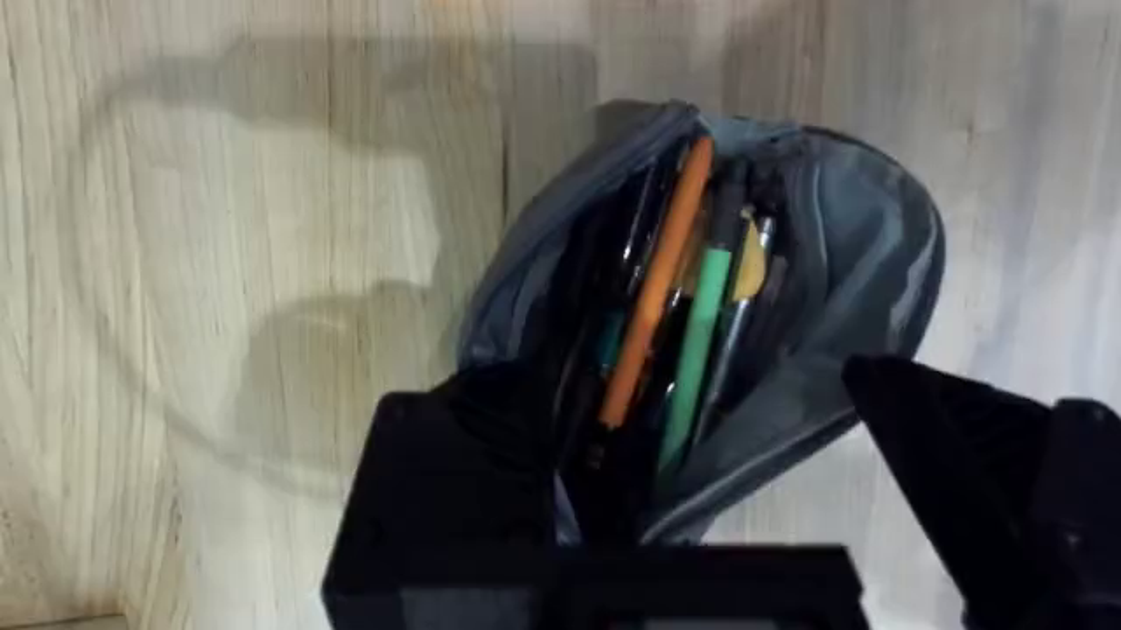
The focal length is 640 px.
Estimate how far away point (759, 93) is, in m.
0.27
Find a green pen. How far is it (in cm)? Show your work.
Pixel: (726, 228)
Edge pixels: (673, 462), (741, 160)
Size in the image = √((741 - 673)² + (462 - 160)²) = 310 px
Actual size ≈ 11.8 cm
Distance = focal length × actual size / size in the image = 640 × 11.8 / 310 = 24.4 cm
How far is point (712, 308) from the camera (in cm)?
24.0
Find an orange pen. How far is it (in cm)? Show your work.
Pixel: (697, 163)
Edge pixels: (608, 427), (707, 138)
Size in the image = √((707 - 608)² + (427 - 138)²) = 305 px
Actual size ≈ 11.4 cm
Distance = focal length × actual size / size in the image = 640 × 11.4 / 305 = 23.9 cm
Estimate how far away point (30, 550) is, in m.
0.26
